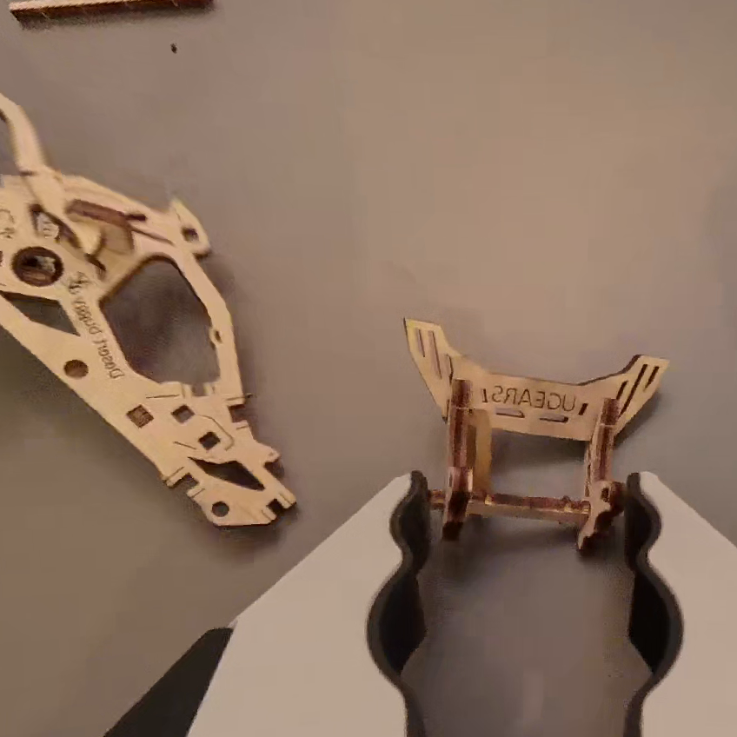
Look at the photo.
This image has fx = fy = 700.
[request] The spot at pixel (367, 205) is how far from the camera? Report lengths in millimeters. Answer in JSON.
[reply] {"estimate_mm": 197}
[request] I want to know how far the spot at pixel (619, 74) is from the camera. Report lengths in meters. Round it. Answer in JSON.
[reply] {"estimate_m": 0.19}
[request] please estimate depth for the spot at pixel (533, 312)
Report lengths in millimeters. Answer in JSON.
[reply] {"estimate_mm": 173}
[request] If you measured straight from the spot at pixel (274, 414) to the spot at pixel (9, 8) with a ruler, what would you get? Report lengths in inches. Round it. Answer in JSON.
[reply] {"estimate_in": 6}
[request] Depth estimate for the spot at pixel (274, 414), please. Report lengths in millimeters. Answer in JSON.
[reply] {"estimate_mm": 180}
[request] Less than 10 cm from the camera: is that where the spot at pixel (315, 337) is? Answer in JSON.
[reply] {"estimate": false}
